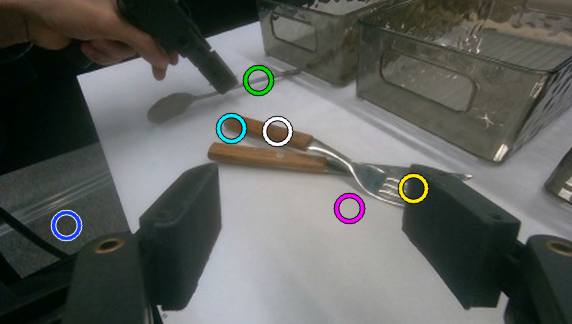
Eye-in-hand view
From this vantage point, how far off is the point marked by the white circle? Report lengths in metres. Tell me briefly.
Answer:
It's about 0.249 m away.
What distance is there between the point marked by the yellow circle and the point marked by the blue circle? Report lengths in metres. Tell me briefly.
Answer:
Straight line: 1.330 m.
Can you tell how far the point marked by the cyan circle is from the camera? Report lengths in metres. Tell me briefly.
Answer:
Somewhere near 0.280 m.
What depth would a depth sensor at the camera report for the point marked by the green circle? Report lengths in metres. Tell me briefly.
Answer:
0.355 m or so.
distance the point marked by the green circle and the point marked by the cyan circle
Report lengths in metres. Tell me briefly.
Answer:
They're about 0.103 m apart.
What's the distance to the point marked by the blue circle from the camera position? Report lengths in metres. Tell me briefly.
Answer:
Roughly 1.085 m.
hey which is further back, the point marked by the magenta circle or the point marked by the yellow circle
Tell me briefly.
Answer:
Farther: the point marked by the magenta circle
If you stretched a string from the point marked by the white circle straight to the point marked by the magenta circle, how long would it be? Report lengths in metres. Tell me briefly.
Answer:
Approximately 0.090 m.
